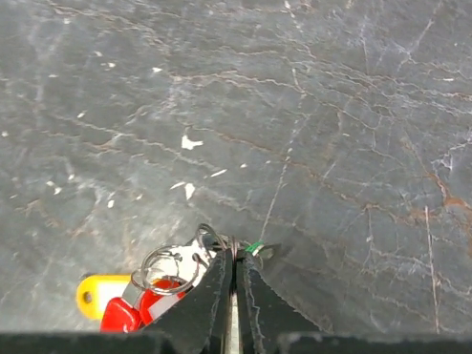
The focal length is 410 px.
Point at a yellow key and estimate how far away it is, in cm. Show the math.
Pixel: (97, 293)
Opposite edges: (80, 312), (112, 273)
Apparent size = √((112 - 80)² + (312 - 273)²) = 50 px
Real size ≈ 2.5 cm
Depth = focal length · real size / apparent size = 410 · 2.5 / 50 = 20.5 cm
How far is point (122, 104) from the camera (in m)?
0.223
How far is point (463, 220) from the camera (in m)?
0.195
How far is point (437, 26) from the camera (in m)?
0.210
